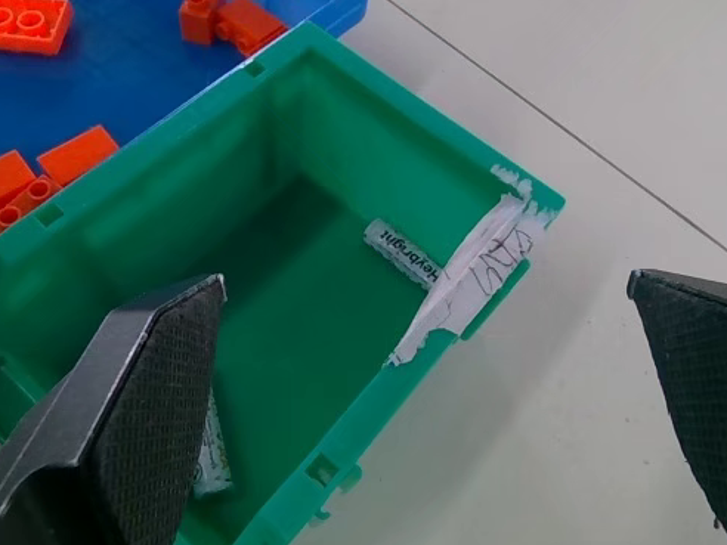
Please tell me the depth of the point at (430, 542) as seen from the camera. About 20.2 centimeters
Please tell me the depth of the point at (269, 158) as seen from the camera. About 23.9 centimeters
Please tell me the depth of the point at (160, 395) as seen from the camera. About 7.2 centimeters
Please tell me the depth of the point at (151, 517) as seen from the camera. About 6.7 centimeters
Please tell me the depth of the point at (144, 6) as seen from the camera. About 30.1 centimeters
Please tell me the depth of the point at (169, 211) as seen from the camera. About 20.9 centimeters
